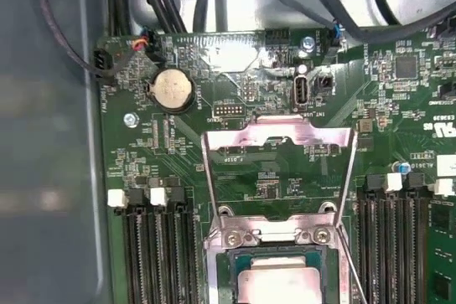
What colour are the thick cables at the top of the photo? The thick cables at the top are black.
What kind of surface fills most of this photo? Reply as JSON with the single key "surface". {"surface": "computer motherboard"}
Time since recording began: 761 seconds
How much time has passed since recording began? 761 seconds
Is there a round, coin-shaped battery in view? Yes, there is.
